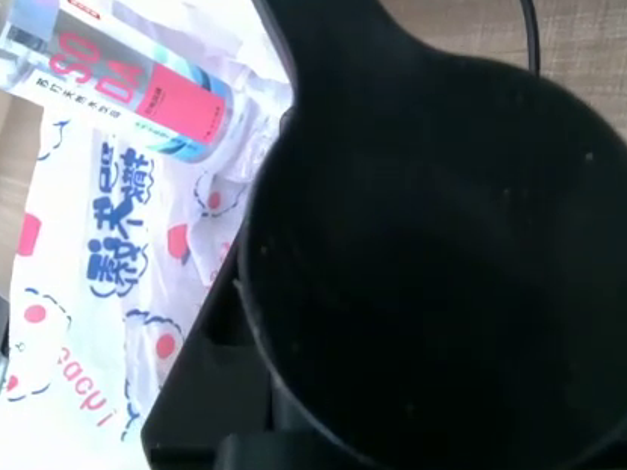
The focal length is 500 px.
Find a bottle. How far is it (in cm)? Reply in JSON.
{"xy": [52, 49], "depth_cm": 22.2}
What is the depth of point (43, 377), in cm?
27.1
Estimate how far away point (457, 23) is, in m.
0.260
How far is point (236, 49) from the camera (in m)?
0.307
